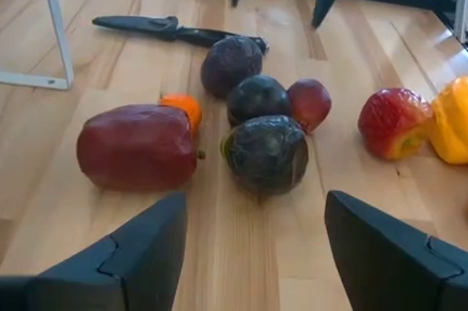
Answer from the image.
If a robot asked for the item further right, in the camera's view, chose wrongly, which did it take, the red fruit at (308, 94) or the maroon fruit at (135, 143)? The maroon fruit
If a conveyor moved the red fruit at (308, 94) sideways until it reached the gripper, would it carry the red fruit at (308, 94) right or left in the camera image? Left
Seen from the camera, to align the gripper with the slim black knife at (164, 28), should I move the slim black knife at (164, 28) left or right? Right
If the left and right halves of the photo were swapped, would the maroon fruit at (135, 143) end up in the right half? Yes
